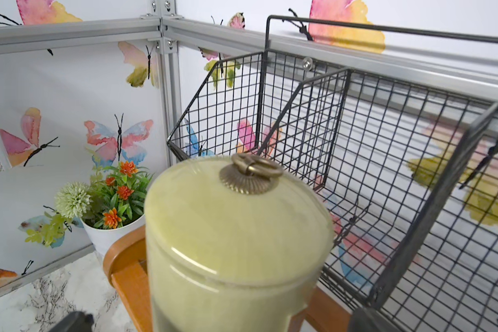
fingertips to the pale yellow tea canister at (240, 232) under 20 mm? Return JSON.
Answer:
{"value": false}
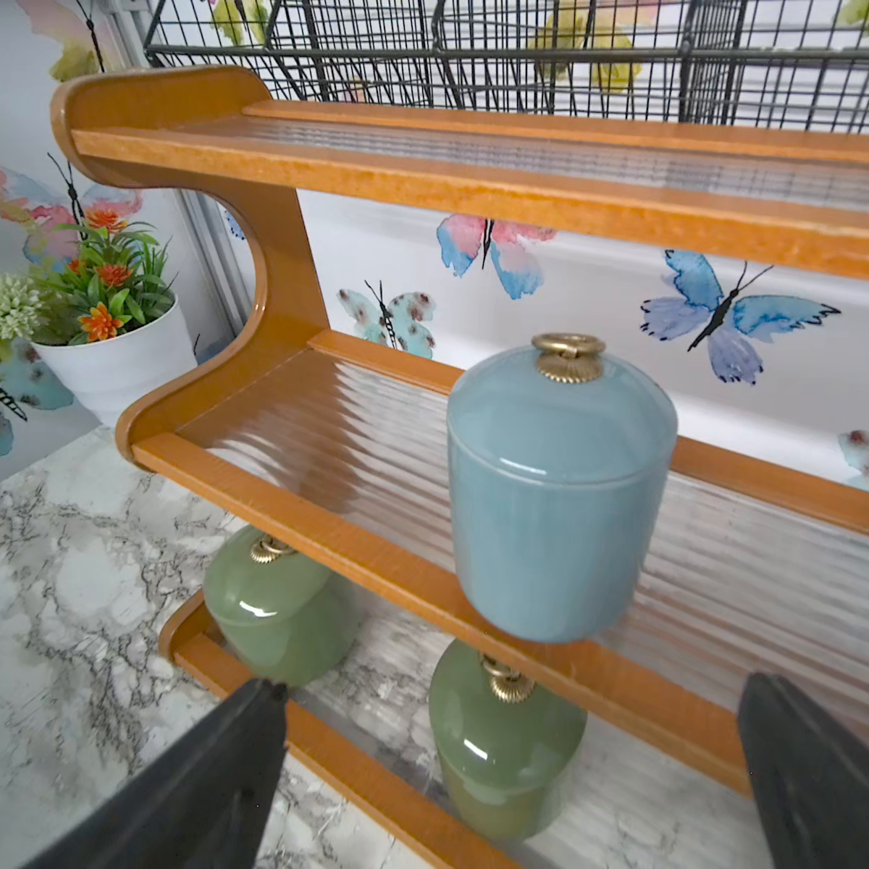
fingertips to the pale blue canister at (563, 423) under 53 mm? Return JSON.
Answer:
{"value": false}
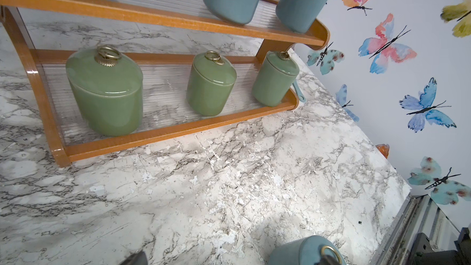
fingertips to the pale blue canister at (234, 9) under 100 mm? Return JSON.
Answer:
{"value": false}
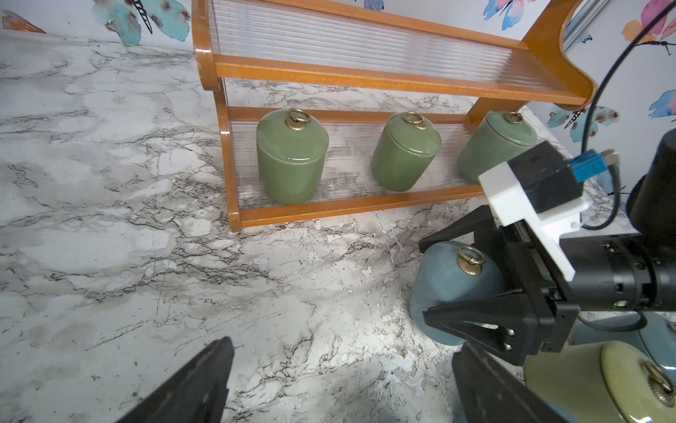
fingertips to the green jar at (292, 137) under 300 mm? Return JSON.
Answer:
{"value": true}
